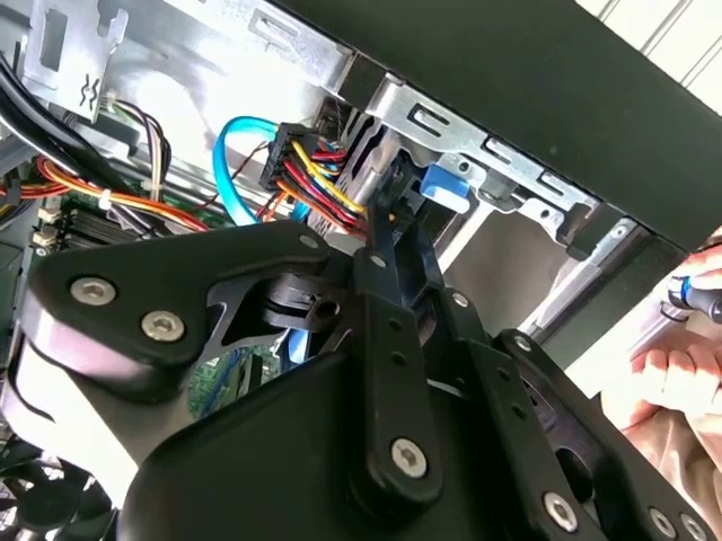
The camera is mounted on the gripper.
Query: Out of point <534, 431> and point <184, 19>, which is closer in?
(a) point <534, 431>
(b) point <184, 19>
Result: (a) point <534, 431>
Query: farther from camera: point <672, 313> or point <229, 56>?
(a) point <229, 56>
(b) point <672, 313>
Result: (b) point <672, 313>
Query: What's the distance between point <80, 357> and point <534, 431>?
(a) 2.0 cm
(b) 3.9 cm
(c) 7.7 cm
Result: (c) 7.7 cm
Query: Guess how far point <85, 324> is from the lens.
(a) 20.3 cm
(b) 13.9 cm
(c) 6.5 cm
(d) 9.5 cm
Result: (c) 6.5 cm
Query: Which lies at a shorter distance from the camera: point <379, 188> or point <80, 357>?
(a) point <379, 188>
(b) point <80, 357>
Result: (b) point <80, 357>
